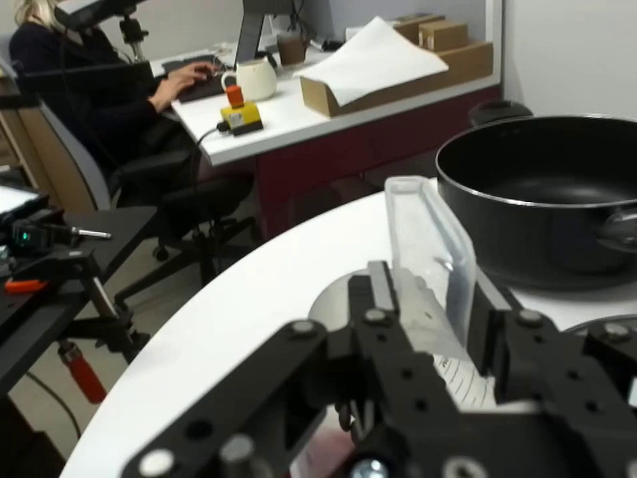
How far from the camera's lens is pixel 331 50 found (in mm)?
1771

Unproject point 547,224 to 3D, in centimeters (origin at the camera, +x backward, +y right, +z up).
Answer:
(-42.2, 20.1, 1.3)

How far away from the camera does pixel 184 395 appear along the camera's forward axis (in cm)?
43.4

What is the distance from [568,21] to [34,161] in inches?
88.90

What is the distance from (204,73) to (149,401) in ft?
4.41

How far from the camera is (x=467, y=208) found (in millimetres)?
475

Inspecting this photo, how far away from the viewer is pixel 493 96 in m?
1.25

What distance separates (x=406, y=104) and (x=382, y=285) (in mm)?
1072

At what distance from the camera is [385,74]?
3.602 ft

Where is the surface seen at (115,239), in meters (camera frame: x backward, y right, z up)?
(-0.566, -0.233, -0.001)

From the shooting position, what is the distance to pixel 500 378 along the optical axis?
0.12m

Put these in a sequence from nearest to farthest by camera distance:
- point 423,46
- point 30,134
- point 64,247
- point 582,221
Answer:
point 582,221, point 64,247, point 423,46, point 30,134

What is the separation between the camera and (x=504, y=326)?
0.406ft

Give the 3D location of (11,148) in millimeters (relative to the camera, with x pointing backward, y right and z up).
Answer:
(-2265, -1400, 414)

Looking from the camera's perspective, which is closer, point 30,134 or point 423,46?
point 423,46

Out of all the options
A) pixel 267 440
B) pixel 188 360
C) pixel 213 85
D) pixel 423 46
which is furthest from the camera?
pixel 213 85

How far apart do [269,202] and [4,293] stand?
2.266 feet

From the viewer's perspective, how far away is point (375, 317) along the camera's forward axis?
0.13 m

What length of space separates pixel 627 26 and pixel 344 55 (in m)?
0.58

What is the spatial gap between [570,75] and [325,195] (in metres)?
0.63

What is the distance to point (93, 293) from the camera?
500mm

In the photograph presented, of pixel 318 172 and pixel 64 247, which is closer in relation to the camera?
pixel 64 247
